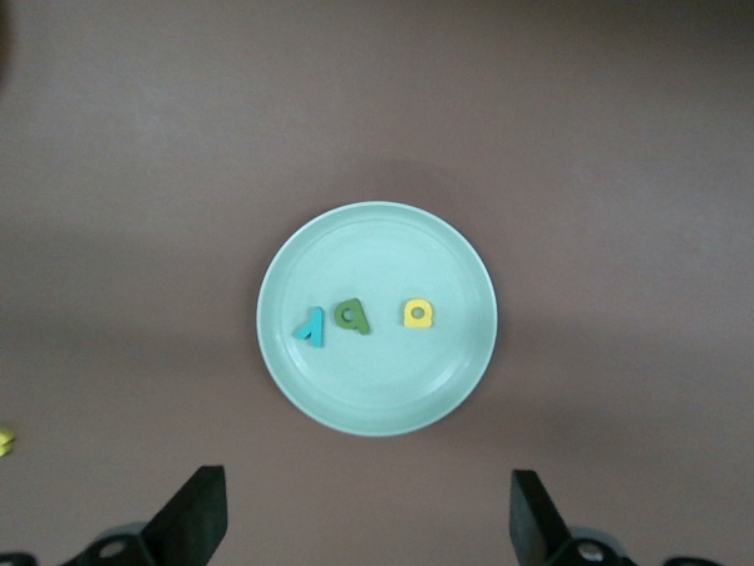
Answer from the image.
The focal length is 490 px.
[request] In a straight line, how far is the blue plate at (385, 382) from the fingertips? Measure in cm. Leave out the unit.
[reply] 26.8
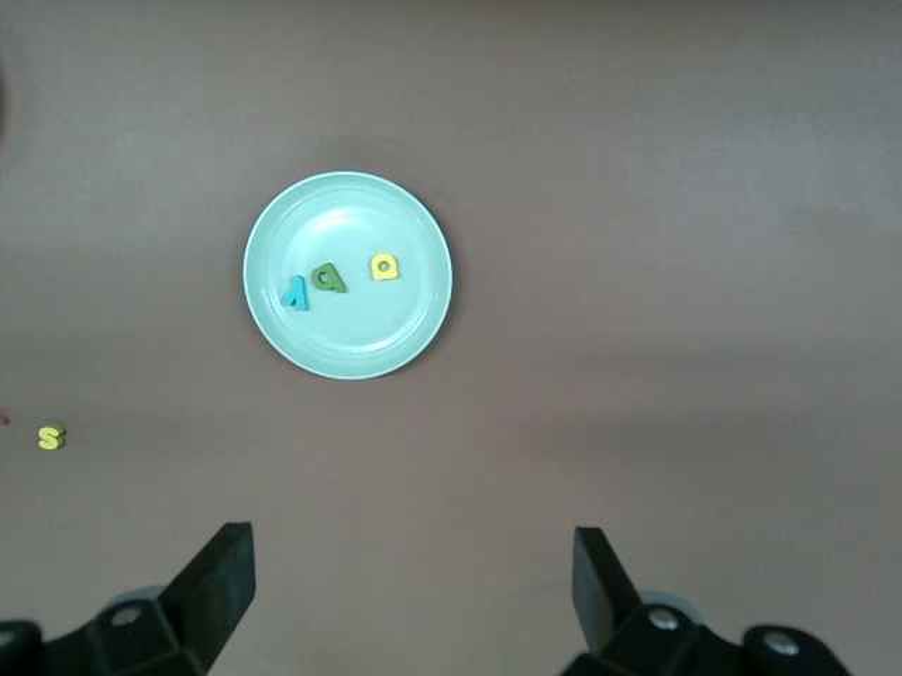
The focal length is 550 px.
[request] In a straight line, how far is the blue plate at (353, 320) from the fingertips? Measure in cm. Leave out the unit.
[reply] 40.3
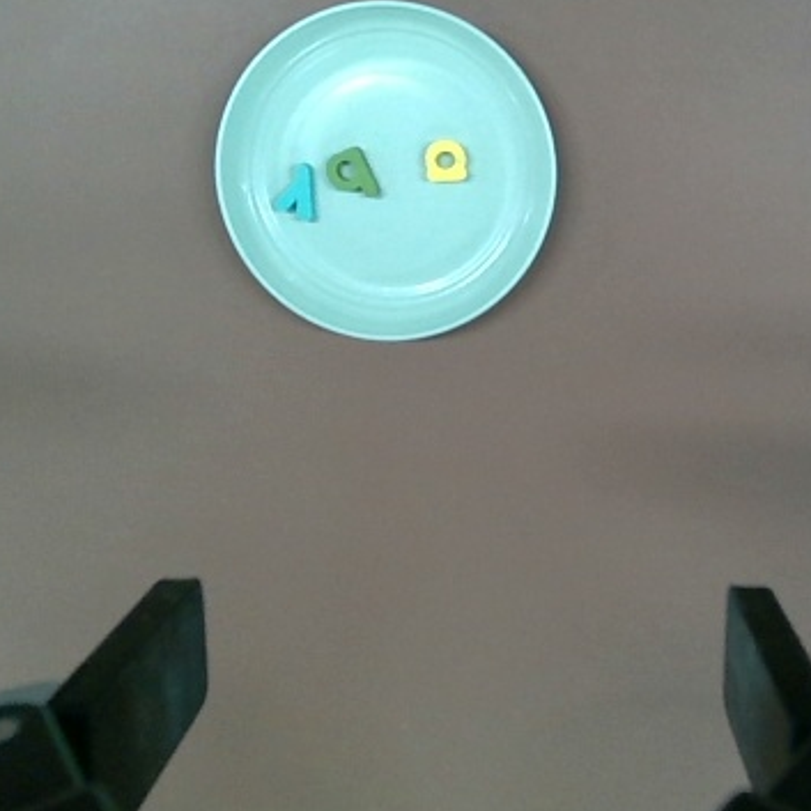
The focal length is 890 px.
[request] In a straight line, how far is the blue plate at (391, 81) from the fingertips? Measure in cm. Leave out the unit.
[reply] 41.3
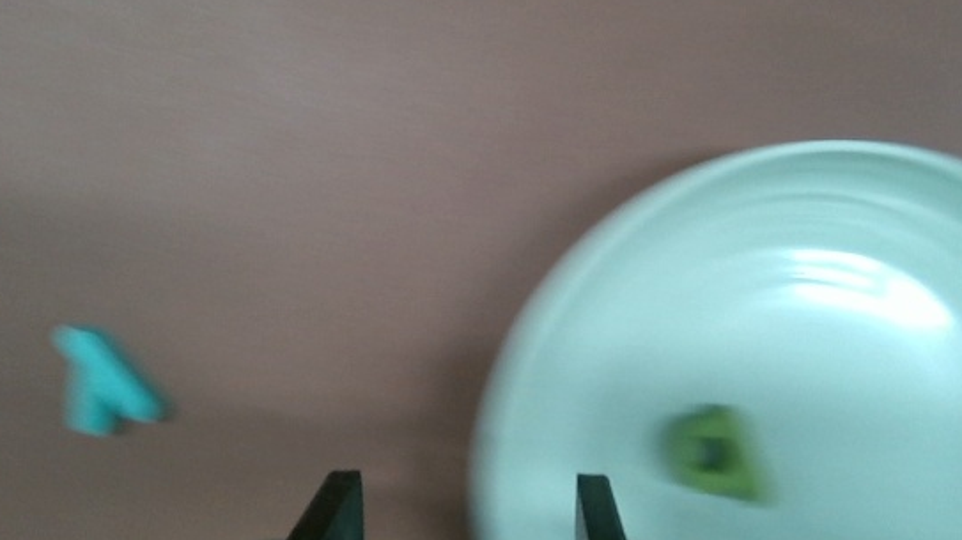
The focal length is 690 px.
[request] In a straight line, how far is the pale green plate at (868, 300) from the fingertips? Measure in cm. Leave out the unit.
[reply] 13.8
